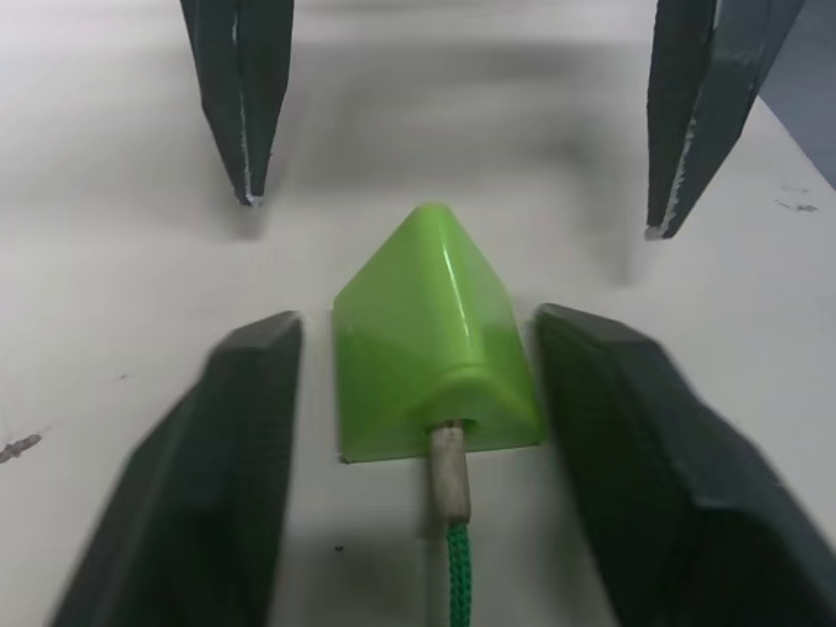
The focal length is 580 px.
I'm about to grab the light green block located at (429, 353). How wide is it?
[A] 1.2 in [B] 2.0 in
[A] 1.2 in
